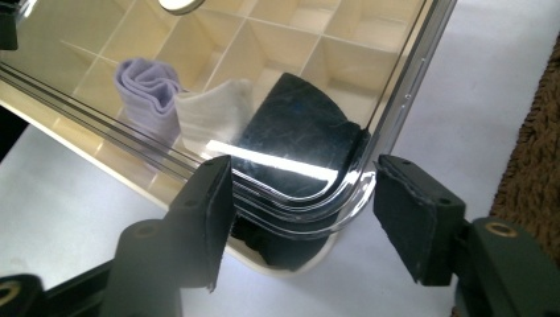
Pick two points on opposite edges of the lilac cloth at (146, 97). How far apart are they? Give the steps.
True size ≈ 4.7 cm
Endpoints: (144, 135), (149, 61)
Size in the image = √((149 − 144)² + (135 − 61)²) = 74 px
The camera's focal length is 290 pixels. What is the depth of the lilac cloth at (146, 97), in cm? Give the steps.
Distance from the camera = focal length × true size ÷ size in the image = 290 × 4.7 ÷ 74 = 18.4 cm
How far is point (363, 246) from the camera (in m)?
0.177
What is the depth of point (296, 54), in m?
0.207
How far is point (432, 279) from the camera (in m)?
0.073
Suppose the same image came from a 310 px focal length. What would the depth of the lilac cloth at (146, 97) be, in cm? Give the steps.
Distance from the camera = focal length × true size ÷ size in the image = 310 × 4.7 ÷ 74 = 19.7 cm
